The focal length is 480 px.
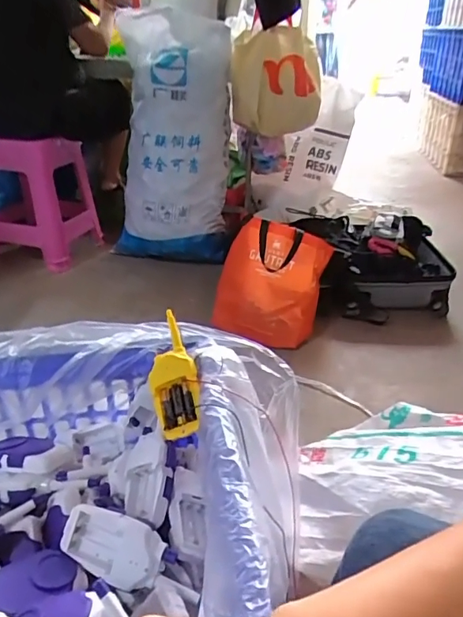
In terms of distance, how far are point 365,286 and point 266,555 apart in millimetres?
1209

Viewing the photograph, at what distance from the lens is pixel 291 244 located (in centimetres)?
131.1

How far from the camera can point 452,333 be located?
1.494 meters

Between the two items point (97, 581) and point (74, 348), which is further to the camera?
point (74, 348)

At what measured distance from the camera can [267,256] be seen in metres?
1.308

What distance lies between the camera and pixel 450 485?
56.9 centimetres

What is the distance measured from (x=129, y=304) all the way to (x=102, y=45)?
1.064 metres

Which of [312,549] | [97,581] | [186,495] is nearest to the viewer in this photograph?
[97,581]

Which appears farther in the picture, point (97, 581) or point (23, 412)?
point (23, 412)

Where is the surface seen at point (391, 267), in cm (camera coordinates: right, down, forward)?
(51.8, -13.2, 155.3)

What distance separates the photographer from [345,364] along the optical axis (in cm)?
130.8

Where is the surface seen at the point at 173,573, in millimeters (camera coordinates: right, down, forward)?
(-62, 283, 511)

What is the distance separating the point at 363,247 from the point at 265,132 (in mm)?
630

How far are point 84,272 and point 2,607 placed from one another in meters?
1.520

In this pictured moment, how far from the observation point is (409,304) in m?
1.540

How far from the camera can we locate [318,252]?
139.0cm

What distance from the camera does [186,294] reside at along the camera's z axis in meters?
1.955

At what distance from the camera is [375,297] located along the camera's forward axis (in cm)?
151.0

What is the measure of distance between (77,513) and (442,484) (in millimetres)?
422

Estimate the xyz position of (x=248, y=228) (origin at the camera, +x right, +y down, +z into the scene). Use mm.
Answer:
(48, -226, 1352)

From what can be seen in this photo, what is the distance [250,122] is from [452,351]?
44.07 inches

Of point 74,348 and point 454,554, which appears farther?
point 74,348

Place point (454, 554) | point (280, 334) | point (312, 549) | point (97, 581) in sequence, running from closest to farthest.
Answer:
1. point (454, 554)
2. point (97, 581)
3. point (312, 549)
4. point (280, 334)
